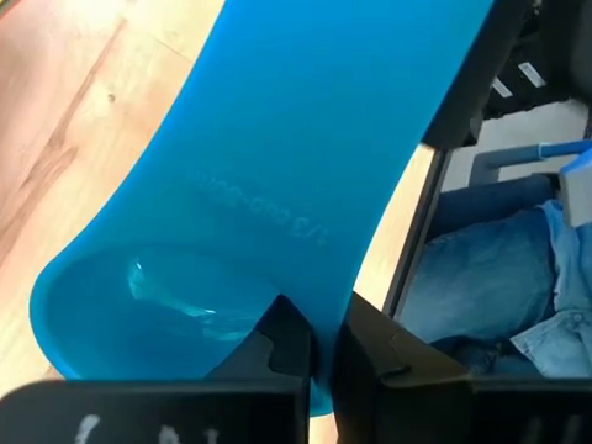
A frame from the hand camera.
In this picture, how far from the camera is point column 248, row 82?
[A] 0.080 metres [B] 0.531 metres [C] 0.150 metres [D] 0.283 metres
[A] 0.080 metres
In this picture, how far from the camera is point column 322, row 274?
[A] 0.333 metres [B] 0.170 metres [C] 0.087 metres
[C] 0.087 metres
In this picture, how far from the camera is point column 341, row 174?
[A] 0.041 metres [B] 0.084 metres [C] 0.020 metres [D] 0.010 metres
[B] 0.084 metres
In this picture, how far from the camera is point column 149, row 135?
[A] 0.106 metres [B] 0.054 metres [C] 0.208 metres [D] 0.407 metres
[C] 0.208 metres
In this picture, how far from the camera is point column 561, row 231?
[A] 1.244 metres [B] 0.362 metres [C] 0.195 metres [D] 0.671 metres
[D] 0.671 metres
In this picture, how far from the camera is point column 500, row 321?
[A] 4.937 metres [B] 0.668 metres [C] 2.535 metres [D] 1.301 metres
[B] 0.668 metres
